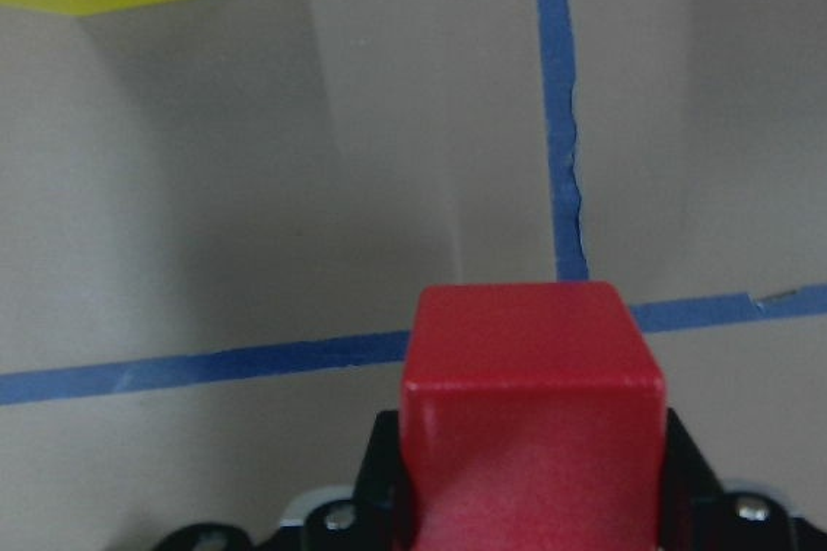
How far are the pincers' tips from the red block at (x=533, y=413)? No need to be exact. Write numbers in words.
Thirty-six millimetres.
